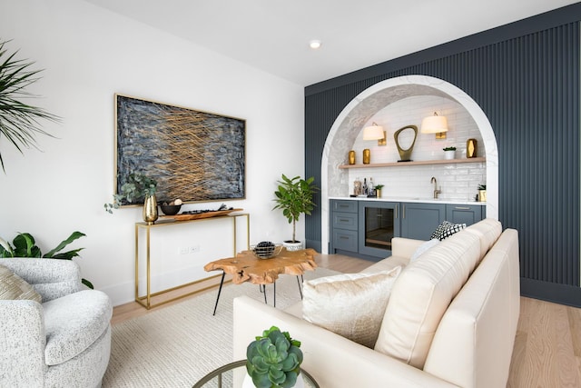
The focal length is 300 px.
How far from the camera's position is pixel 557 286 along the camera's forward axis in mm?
2873

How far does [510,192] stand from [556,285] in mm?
973

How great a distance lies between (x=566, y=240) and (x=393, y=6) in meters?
2.74

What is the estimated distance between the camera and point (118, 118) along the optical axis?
9.17ft

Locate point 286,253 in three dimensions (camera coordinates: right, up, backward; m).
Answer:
(-0.04, -0.54, -2.72)

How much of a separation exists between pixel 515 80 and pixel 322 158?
99.6 inches

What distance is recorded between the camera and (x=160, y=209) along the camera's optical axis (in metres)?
3.17

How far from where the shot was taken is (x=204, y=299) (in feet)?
9.58

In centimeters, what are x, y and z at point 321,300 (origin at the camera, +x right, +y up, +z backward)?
(11, -38, -107)

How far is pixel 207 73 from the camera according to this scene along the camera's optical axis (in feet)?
11.7

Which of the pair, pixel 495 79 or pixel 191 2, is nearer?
pixel 191 2

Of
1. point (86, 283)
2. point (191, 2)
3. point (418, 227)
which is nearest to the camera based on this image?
point (86, 283)

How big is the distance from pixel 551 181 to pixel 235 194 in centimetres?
340

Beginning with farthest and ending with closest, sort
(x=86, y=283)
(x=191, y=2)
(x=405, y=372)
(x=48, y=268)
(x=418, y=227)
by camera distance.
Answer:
(x=418, y=227) → (x=191, y=2) → (x=86, y=283) → (x=48, y=268) → (x=405, y=372)

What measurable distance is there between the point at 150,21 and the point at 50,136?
147 centimetres

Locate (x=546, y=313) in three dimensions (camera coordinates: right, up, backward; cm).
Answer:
(226, -105, -262)

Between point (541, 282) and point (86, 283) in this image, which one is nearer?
point (86, 283)

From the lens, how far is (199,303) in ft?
9.20

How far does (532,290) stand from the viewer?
3.01 meters

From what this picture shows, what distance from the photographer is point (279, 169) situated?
454 cm

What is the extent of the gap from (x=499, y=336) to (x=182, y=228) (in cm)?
300

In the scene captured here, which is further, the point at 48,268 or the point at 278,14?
the point at 278,14

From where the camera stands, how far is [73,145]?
8.38 ft
